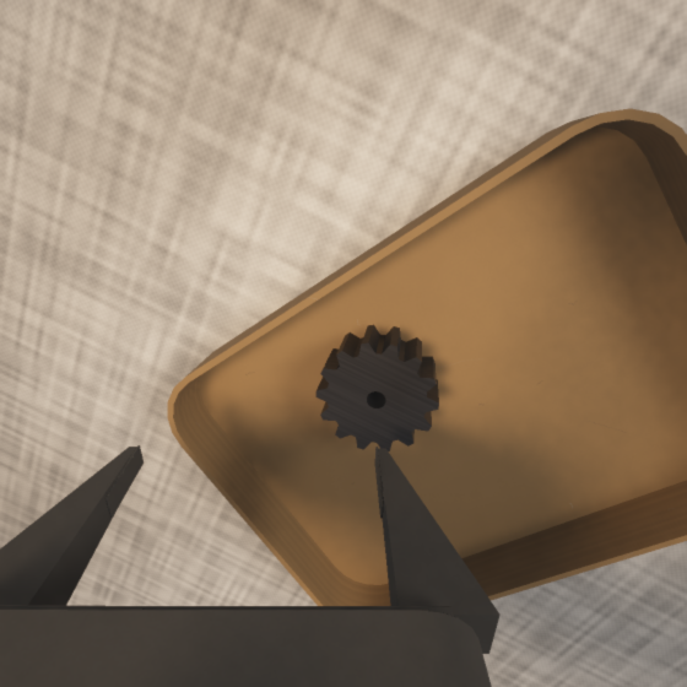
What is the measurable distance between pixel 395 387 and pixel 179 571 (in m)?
0.202

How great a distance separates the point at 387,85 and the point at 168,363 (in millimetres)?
159

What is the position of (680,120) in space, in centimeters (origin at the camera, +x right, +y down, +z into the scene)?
(11.5, -7.6, 15.3)

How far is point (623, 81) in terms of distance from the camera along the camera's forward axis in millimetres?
151

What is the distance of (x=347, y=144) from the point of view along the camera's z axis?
17.3 cm

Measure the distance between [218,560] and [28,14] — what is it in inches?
11.06

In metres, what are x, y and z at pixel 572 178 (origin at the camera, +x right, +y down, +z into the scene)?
(0.083, -0.060, 0.162)

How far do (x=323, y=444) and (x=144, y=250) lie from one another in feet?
0.409

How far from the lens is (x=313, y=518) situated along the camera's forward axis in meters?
0.242

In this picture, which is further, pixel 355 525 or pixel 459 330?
pixel 355 525

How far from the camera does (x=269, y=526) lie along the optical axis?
22.3 centimetres

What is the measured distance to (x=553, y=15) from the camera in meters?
0.148

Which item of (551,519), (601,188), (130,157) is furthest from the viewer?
(551,519)

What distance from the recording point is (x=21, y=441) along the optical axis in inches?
10.24

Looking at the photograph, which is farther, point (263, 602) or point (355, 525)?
point (263, 602)

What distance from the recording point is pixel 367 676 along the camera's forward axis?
0.084 m

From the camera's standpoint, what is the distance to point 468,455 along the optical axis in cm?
21.2
